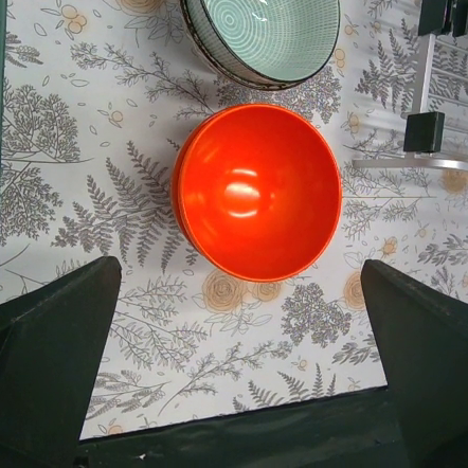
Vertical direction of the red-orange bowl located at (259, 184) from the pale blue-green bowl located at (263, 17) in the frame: down
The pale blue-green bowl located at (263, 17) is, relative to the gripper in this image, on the right.
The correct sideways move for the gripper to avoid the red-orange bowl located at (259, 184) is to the left.
